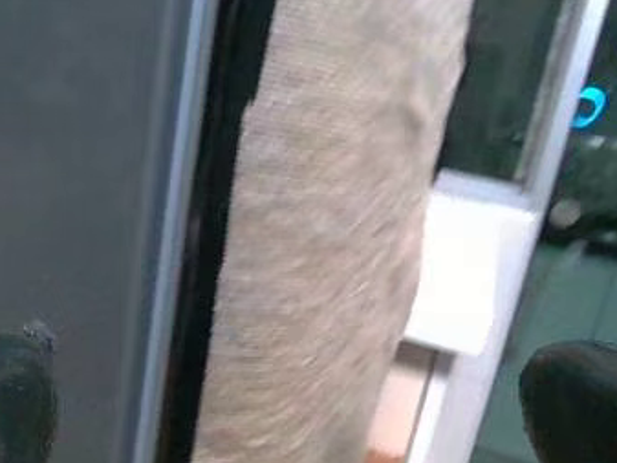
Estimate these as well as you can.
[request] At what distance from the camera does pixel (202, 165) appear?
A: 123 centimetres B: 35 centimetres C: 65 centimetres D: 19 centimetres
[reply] D
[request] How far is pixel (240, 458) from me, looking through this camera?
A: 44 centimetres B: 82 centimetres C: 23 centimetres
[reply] C
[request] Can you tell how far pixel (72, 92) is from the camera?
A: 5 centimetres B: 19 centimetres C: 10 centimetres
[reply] B
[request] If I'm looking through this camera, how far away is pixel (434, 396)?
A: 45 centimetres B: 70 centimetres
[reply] B
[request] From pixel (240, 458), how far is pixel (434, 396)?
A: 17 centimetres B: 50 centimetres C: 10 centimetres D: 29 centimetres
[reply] B
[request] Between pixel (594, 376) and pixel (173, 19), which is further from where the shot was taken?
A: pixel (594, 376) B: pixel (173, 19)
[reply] B
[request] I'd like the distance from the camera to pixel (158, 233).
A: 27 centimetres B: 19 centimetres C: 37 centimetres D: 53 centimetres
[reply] B
